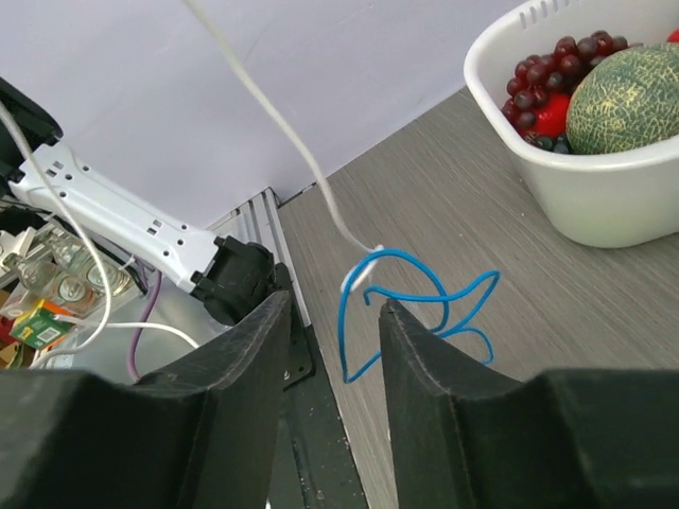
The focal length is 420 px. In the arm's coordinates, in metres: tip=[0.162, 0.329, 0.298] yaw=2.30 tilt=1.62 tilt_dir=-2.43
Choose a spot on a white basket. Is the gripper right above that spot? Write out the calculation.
White basket: at (609, 200)
Where the gripper would land: (497, 487)
Gap right in the image ≈ 0.152 m
Gap up in the image ≈ 0.170 m
Image right, in the arm's axes = (cos(yaw), sin(yaw)) = (cos(2.30), sin(2.30)) = (-0.666, 0.746)
Image up, in the arm's axes = (-sin(yaw), cos(yaw)) = (-0.746, -0.666)
Move = gap right · image right + gap up · image up = 0.152 · (-0.666, 0.746) + 0.170 · (-0.746, -0.666) = (-0.228, 0.000) m
Goal = tip + move = (0.162, 0.329) + (-0.228, 0.000) = (-0.066, 0.329) m
Distance to move = √((-0.228)² + 0.000²) = 0.228 m
Lined up (within 0.02 m)? 0.228 ≥ 0.02, so no
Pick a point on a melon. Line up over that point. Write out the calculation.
Melon: at (623, 108)
Where the gripper would land: (497, 487)
Gap right in the image ≈ 0.195 m
Gap up in the image ≈ 0.251 m
Image right, in the arm's axes = (cos(yaw), sin(yaw)) = (cos(2.30), sin(2.30)) = (-0.666, 0.746)
Image up, in the arm's axes = (-sin(yaw), cos(yaw)) = (-0.746, -0.666)
Move = gap right · image right + gap up · image up = 0.195 · (-0.666, 0.746) + 0.251 · (-0.746, -0.666) = (-0.317, -0.022) m
Goal = tip + move = (0.162, 0.329) + (-0.317, -0.022) = (-0.155, 0.307) m
Distance to move = √((-0.317)² + (-0.022)²) = 0.318 m
Lined up before the move (within 0.02 m)? 0.318 ≥ 0.02, so no
